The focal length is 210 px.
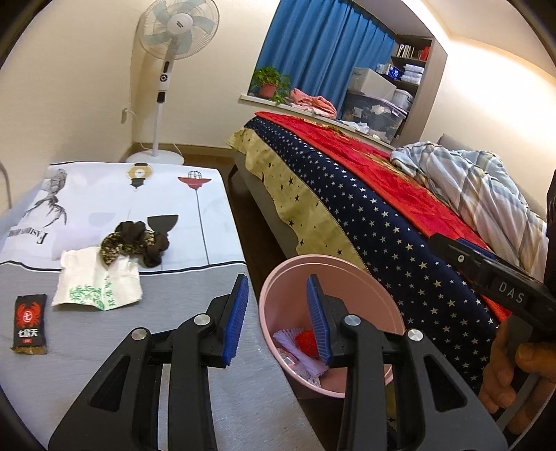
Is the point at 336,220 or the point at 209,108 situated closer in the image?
the point at 336,220

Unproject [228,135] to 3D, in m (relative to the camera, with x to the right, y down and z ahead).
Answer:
(-0.366, -0.679, 1.454)

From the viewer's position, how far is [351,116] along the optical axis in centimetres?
214.6

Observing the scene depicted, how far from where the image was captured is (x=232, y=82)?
1200mm

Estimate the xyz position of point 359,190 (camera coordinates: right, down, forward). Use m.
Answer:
(0.166, -0.075, 0.413)

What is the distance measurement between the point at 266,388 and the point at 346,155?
54.7 cm

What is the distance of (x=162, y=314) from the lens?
0.662 ft

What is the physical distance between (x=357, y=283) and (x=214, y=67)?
1.468 metres

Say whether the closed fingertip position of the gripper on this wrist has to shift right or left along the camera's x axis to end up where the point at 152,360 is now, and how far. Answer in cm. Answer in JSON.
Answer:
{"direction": "left", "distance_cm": 4.7}

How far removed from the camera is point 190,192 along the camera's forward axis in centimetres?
40.7

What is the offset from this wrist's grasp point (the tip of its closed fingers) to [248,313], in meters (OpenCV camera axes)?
(-0.034, 0.068, 0.105)

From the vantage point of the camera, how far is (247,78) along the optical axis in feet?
4.001

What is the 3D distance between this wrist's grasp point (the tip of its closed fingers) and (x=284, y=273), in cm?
20.6

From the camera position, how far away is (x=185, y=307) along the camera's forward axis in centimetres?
21.9

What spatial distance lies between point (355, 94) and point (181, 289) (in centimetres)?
259.1

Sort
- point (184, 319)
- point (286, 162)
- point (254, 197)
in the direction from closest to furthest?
point (184, 319), point (286, 162), point (254, 197)

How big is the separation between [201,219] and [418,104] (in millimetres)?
2695

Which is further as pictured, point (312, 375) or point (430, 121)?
point (430, 121)

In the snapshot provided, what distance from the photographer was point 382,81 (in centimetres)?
182.2

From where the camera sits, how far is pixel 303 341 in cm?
43.2

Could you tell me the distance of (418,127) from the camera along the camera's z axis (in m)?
2.001

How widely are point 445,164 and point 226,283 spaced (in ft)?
2.863

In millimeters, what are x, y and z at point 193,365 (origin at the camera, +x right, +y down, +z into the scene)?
(-27, 44, 54)

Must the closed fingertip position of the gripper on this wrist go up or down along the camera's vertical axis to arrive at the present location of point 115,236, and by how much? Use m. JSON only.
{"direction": "up", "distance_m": 0.022}

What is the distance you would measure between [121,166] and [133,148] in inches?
41.70

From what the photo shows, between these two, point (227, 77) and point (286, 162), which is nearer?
point (286, 162)

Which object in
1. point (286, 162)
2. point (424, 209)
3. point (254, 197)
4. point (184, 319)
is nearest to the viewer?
point (184, 319)
